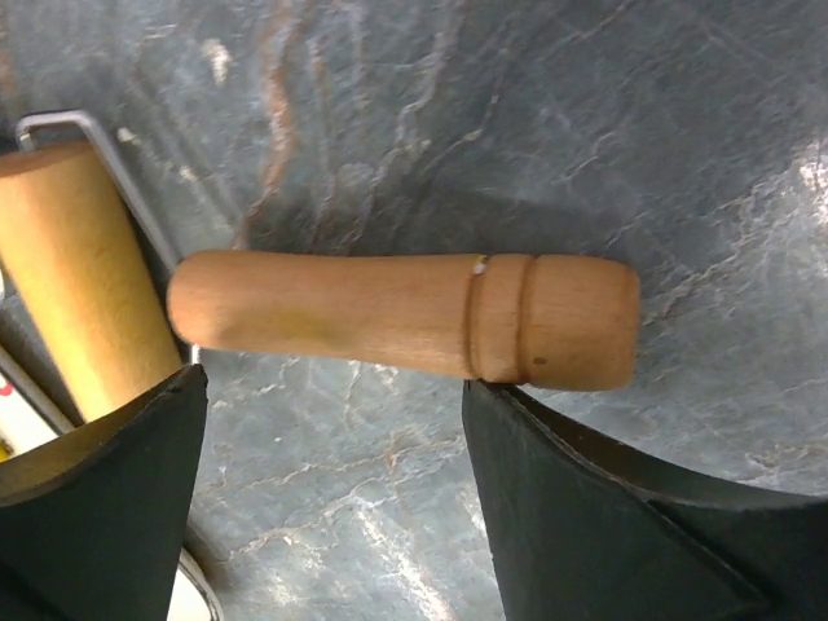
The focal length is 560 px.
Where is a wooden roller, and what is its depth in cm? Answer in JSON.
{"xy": [503, 317], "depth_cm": 11.7}
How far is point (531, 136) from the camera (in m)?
0.117
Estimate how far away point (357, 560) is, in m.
0.238
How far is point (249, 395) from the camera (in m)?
0.215
